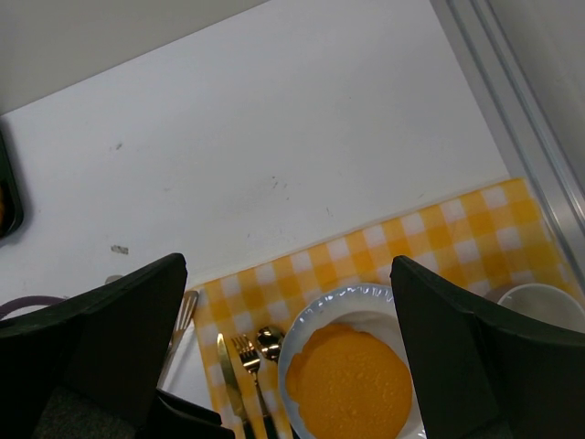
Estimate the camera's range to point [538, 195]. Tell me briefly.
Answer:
The estimated depth of point [538, 195] from the camera is 17.4 inches.
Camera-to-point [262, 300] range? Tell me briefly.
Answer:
From where the picture was taken, point [262, 300] is about 18.4 inches away.
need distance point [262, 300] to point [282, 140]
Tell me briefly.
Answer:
The Euclidean distance from point [262, 300] to point [282, 140] measures 8.9 inches.
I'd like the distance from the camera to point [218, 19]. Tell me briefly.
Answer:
Relative to the camera, point [218, 19] sits at a depth of 22.3 inches.
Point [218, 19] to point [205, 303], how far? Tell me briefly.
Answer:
Taking depth into account, point [218, 19] and point [205, 303] are 17.3 inches apart.
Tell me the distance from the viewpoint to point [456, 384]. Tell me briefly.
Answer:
From where the picture was taken, point [456, 384] is about 3.3 inches away.
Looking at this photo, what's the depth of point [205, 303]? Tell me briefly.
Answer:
The distance from the camera to point [205, 303] is 19.0 inches.
